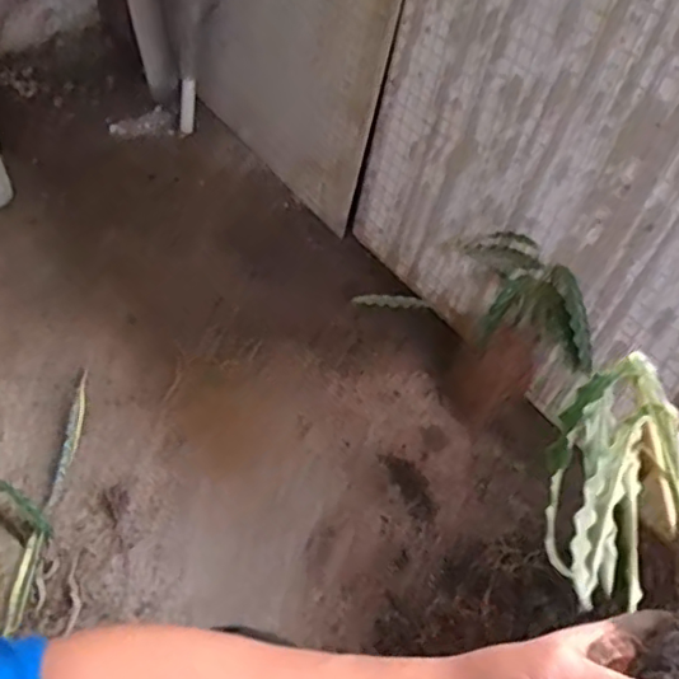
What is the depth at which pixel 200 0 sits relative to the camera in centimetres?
127.3

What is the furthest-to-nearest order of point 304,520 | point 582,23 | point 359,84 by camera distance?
1. point 359,84
2. point 304,520
3. point 582,23

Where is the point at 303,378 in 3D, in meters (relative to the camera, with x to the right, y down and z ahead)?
(-0.052, 0.056, 1.029)

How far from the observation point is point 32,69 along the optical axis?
1.471m

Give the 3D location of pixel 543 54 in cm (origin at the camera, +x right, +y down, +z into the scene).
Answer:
(23.0, -32.2, 80.6)

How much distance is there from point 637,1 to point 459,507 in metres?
0.598

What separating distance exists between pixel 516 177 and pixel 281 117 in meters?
0.569

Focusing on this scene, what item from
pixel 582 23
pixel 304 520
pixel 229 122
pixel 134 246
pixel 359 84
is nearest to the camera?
pixel 582 23

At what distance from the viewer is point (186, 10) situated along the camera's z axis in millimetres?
1284

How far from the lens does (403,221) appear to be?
3.594 feet

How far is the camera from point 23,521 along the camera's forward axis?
89.0cm

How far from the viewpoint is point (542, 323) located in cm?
90.9

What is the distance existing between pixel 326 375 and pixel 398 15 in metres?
0.499

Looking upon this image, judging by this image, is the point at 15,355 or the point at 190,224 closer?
the point at 15,355

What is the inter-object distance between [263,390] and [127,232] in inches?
18.87

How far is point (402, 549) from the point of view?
873 millimetres

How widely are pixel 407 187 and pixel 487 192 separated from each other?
156 mm

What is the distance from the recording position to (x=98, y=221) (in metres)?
1.303

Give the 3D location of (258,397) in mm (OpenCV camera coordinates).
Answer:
(-114, 82, 1009)

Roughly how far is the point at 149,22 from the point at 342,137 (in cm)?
47.2

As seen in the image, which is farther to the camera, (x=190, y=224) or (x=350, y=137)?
(x=190, y=224)

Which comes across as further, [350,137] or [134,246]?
[134,246]

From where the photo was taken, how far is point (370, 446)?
3.144ft
